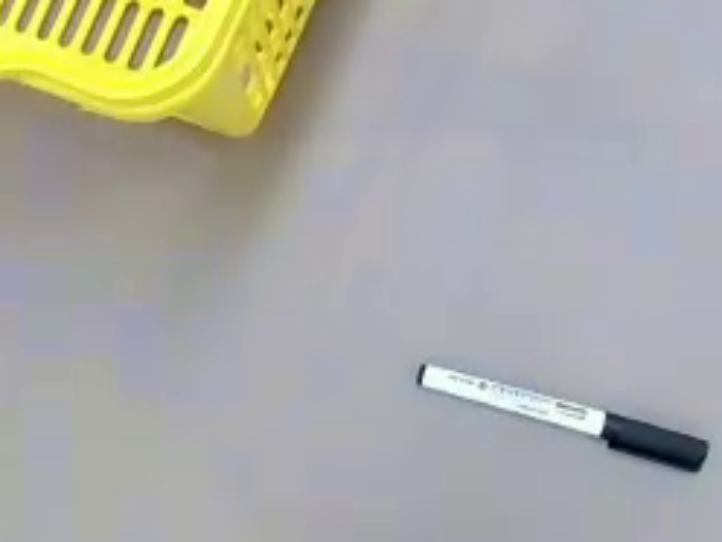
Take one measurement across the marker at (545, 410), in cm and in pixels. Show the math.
Real size ~ 13.9 cm
Edge pixels: (419, 373), (707, 459)
Size in the image = sqrt((707 - 419)**2 + (459 - 373)**2) = 301 px
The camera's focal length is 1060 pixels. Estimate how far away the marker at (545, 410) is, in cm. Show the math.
Distance from the camera = focal length * real size / size in the image = 1060 * 13.9 / 301 = 49.0 cm
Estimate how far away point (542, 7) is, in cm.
47.2
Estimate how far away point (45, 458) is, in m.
0.52
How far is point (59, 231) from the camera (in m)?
0.52
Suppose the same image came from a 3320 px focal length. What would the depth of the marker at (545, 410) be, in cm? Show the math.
Distance from the camera = focal length * real size / size in the image = 3320 * 13.9 / 301 = 153.3 cm
